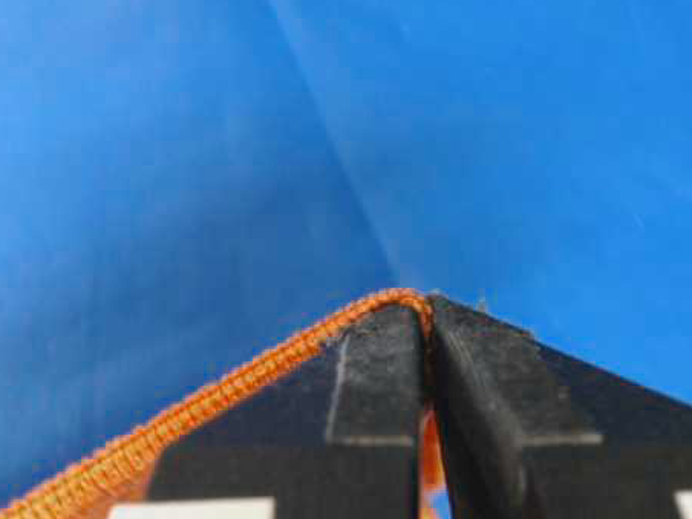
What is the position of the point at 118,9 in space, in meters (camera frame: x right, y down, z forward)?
(-0.081, -0.089, 0.360)

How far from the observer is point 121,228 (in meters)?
0.33

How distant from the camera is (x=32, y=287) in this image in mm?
325

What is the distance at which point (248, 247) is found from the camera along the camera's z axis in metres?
0.33

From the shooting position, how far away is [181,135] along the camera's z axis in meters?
0.34

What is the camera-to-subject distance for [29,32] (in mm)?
356

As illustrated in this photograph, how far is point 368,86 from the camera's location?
355 mm

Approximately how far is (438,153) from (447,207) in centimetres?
2.0

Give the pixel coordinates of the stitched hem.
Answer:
(192, 409)

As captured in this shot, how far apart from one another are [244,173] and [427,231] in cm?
6.6

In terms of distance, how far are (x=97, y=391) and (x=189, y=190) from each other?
7.4cm

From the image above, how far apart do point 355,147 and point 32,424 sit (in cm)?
14.0

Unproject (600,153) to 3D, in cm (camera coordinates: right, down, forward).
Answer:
(9.0, -3.7, 35.0)

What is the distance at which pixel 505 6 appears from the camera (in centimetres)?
36.8

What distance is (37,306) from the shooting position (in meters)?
0.32
